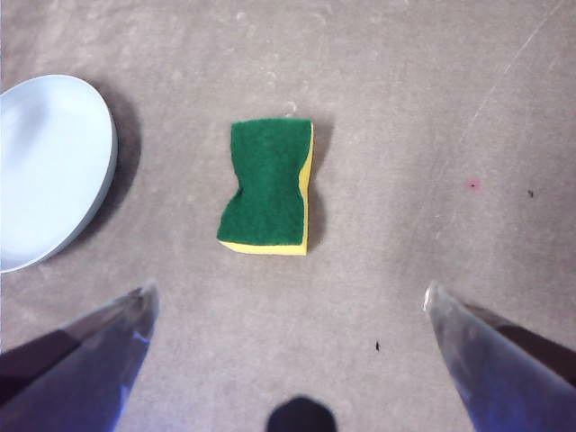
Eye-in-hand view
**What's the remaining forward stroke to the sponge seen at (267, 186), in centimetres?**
17.3

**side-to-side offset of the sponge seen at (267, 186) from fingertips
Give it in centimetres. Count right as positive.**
-2.0

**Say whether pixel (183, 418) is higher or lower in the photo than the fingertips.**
lower

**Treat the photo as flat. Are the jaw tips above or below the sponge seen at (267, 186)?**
below

